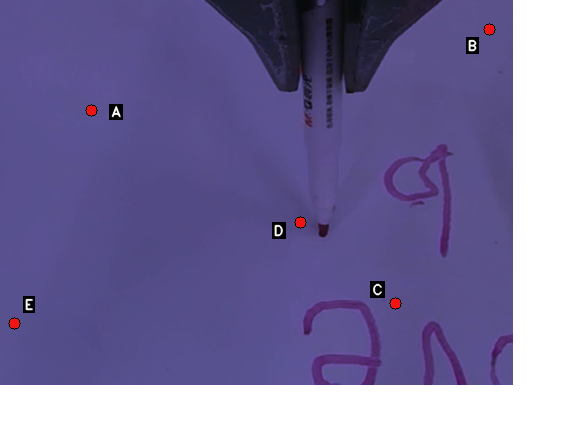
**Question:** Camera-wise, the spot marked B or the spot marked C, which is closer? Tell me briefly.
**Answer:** The spot marked C is closer to the camera.

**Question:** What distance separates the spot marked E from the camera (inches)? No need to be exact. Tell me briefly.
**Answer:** Depth: 7 inches.

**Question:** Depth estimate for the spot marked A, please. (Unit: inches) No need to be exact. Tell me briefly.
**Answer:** 9 inches, roughly.

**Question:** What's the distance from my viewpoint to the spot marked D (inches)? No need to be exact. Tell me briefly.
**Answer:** It's roughly 8 inches from the lens.

